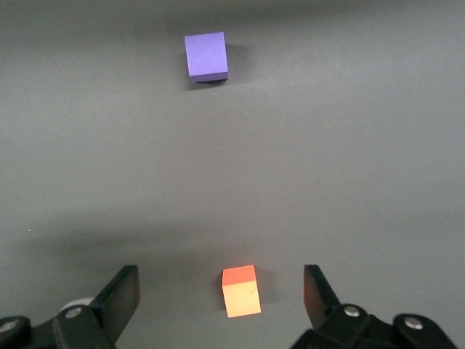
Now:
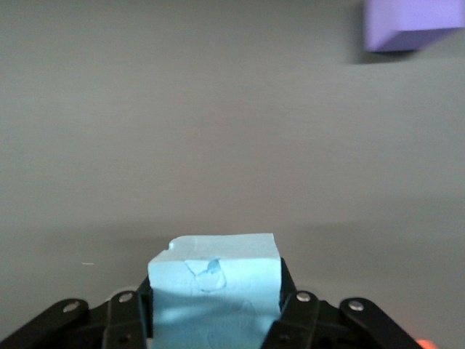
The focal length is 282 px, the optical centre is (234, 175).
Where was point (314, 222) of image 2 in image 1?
[172, 194]
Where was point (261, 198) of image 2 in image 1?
[136, 180]
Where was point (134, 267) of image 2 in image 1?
[60, 230]
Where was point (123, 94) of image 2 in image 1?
[40, 118]
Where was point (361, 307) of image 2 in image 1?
on the gripper
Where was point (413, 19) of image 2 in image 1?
[197, 68]
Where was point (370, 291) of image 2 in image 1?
[213, 236]
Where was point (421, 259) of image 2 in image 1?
[243, 213]
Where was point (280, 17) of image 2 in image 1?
[135, 64]
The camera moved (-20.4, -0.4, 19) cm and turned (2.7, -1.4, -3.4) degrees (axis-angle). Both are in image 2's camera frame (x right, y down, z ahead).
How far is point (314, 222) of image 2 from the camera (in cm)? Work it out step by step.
Match in image 1: (172, 194)
Lens distortion: small
Without the rotation = (172, 194) rotated by (-2.7, 1.4, 3.4) degrees = (178, 204)
Shift in x = 178 − 314 = -136 px
Pixels from centre = 178 − 234 = -56 px
Depth = (focal length × move right − pixels from centre × move ahead) ÷ shift = (282 × (-20.4) − (-56) × 19) ÷ (-136) = (-5752.8 − (-1064)) ÷ (-136) = -4688.8 ÷ (-136) = 34.5 cm
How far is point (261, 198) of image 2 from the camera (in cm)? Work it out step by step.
Match in image 1: (136, 180)
Lens distortion: small
Without the rotation = (136, 180) rotated by (-2.7, 1.4, 3.4) degrees = (143, 188)
Shift in x = 143 − 261 = -118 px
Pixels from centre = 143 − 234 = -91 px
Depth = (focal length × move right − pixels from centre × move ahead) ÷ shift = (282 × (-20.4) − (-91) × 19) ÷ (-118) = (-5752.8 − (-1729)) ÷ (-118) = -4023.8 ÷ (-118) = 34.1 cm
